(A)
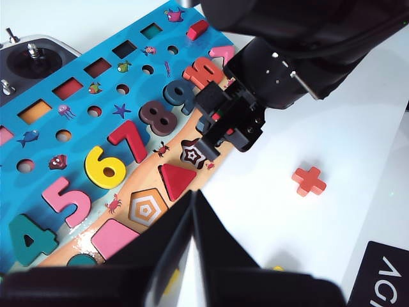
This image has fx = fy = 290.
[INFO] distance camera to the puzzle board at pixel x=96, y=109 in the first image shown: 30.5 cm
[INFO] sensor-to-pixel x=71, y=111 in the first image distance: 29.1 cm
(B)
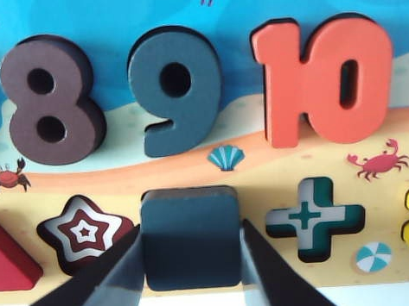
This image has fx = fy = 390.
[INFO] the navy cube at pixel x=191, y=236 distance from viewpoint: 11.9 cm
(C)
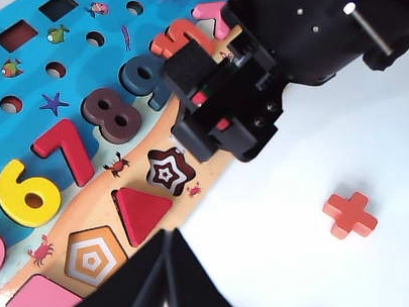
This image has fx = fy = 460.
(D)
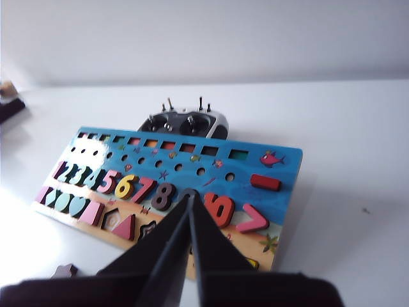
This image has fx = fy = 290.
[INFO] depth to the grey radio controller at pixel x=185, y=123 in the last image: 46.2 cm
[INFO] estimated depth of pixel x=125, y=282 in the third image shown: 8.6 cm
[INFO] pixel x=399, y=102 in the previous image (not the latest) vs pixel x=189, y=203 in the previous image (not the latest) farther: pixel x=399, y=102 in the previous image (not the latest)
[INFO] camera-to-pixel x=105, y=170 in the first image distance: 28.0 cm
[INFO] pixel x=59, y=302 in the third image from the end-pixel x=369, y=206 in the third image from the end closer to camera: pixel x=59, y=302 in the third image from the end
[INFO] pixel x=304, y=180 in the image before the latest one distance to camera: 35.2 cm
